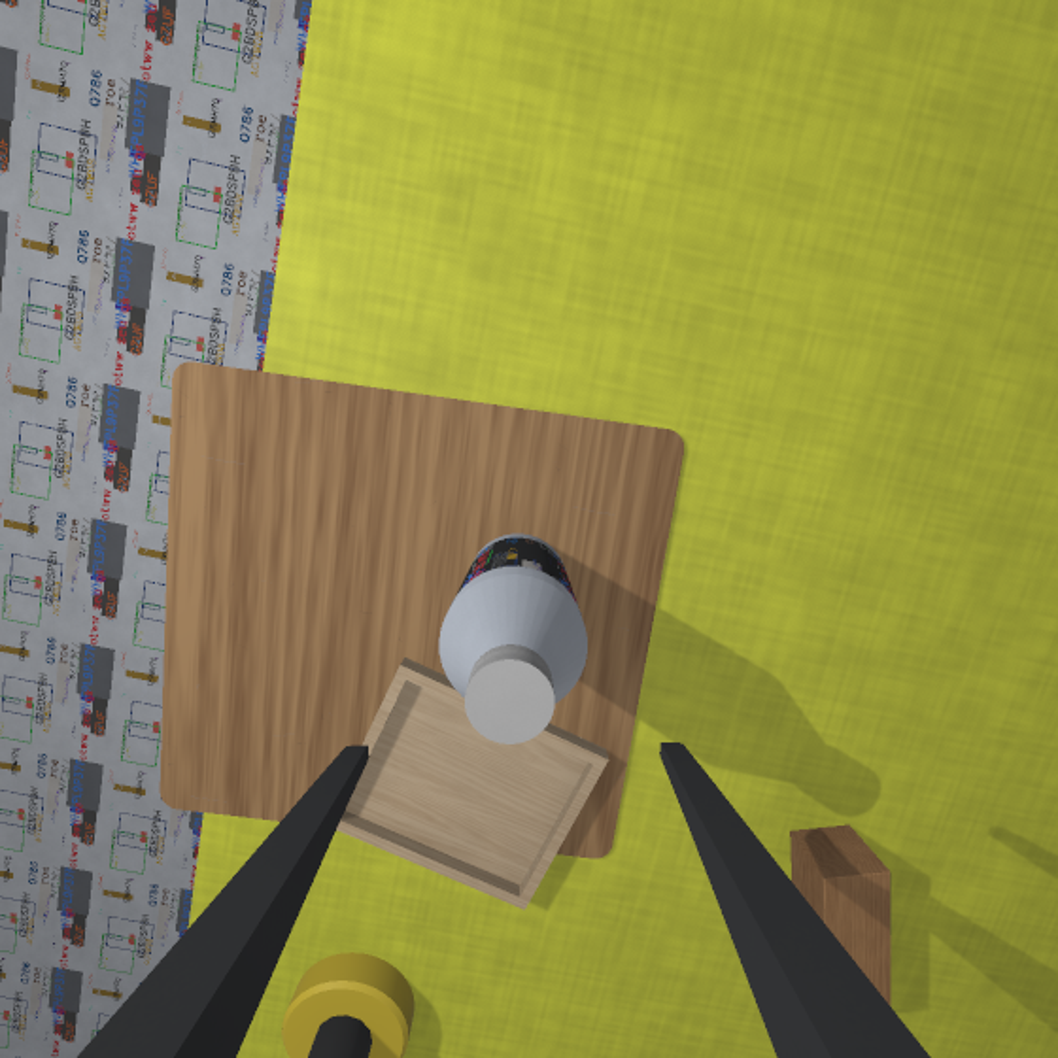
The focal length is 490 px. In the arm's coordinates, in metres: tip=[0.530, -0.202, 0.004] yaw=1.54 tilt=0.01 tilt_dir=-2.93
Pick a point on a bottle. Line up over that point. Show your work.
Bottle: at (514, 628)
Going straight down, the gripper lands at: (515, 716)
Gap right in the image ~ -0.001 m
Gap up in the image ~ 0.022 m
Image right, in the arm's axes = (cos(yaw), sin(yaw)) = (cos(1.54), sin(1.54)) = (0.031, 1.000)
Image up, in the arm's axes = (-sin(yaw), cos(yaw)) = (-1.000, 0.031)
Move = gap right * image right + gap up * image up = -0.001 * (0.031, 1.000) + 0.022 * (-1.000, 0.031) = (-0.022, 0.000) m
New position = tip + move = (0.530, -0.202) + (-0.022, 0.000) = (0.508, -0.202) m
Length of the move = sqrt((-0.022)**2 + 0.000**2) = 0.022 m
Lined up already (within 0.02 m)? 0.022 >= 0.02, so no
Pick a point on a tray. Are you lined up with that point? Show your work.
Tray: at (467, 790)
Going straight down, the gripper lands at: (515, 716)
Gap right in the image ~ -0.038 m
Gap up in the image ~ -0.141 m
Image right, in the arm's axes = (cos(yaw), sin(yaw)) = (cos(1.54), sin(1.54)) = (0.031, 1.000)
Image up, in the arm's axes = (-sin(yaw), cos(yaw)) = (-1.000, 0.031)
Move = gap right * image right + gap up * image up = -0.038 * (0.031, 1.000) + (-0.141) * (-1.000, 0.031) = (0.140, -0.042) m
New position = tip + move = (0.530, -0.202) + (0.140, -0.042) = (0.670, -0.244) m
Length of the move = sqrt(0.140**2 + (-0.042)**2) = 0.146 m
Lined up (within 0.02 m)? 0.146 >= 0.02, so no
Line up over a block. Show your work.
Block: at (847, 894)
Going straight down, the gripper lands at: (515, 716)
Gap right in the image ~ 0.206 m
Gap up in the image ~ -0.189 m
Image right, in the arm's axes = (cos(yaw), sin(yaw)) = (cos(1.54), sin(1.54)) = (0.031, 1.000)
Image up, in the arm's axes = (-sin(yaw), cos(yaw)) = (-1.000, 0.031)
Move = gap right * image right + gap up * image up = 0.206 * (0.031, 1.000) + (-0.189) * (-1.000, 0.031) = (0.195, 0.200) m
New position = tip + move = (0.530, -0.202) + (0.195, 0.200) = (0.725, -0.002) m
Length of the move = sqrt(0.195**2 + 0.200**2) = 0.279 m
Lined up already (within 0.02 m)? 0.279 >= 0.02, so no
